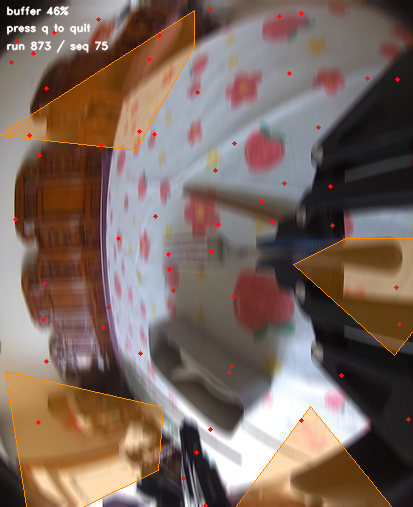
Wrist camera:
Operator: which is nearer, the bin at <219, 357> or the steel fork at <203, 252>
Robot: The steel fork is closest.
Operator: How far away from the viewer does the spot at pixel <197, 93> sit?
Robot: I'd estimate 22.9 cm.
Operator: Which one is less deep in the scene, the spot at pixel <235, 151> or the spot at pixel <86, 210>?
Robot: The spot at pixel <235, 151> is in front.
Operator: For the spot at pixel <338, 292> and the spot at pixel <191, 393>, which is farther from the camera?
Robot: The spot at pixel <191, 393> is the farther one.
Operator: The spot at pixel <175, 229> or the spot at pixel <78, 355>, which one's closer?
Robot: That's the spot at pixel <175, 229>.
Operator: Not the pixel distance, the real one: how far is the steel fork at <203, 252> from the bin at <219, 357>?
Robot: Around 15.0 cm.
